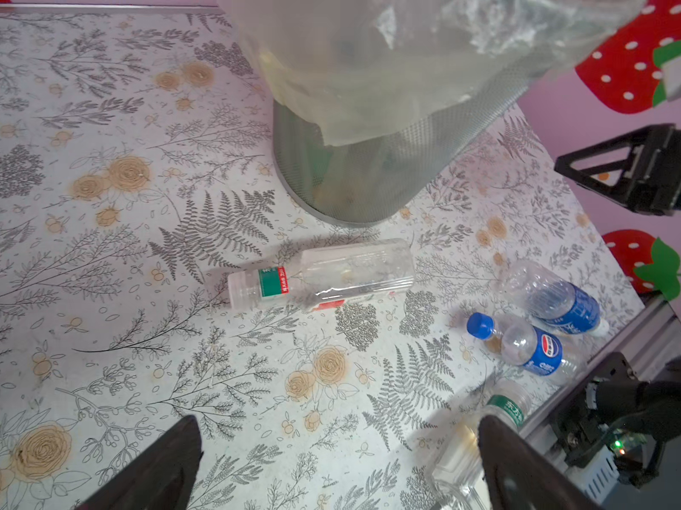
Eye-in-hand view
(1) between point (x=23, y=138) and point (x=419, y=176) which is further from camera
Solution: Point (x=23, y=138)
(2) Give me the depth of point (x=41, y=175).
Solution: 12.2 inches
(3) Of point (x=434, y=207) and point (x=349, y=134), which one is farther from the camera?
Solution: Point (x=434, y=207)
(4) What's the distance from my viewpoint to point (x=632, y=318)?
Solution: 19.4 inches
(5) Estimate depth: point (x=560, y=394).
Solution: 15.6 inches
(6) How far do you reckon point (x=632, y=318) is from point (x=349, y=134)?
Solution: 24.3 inches
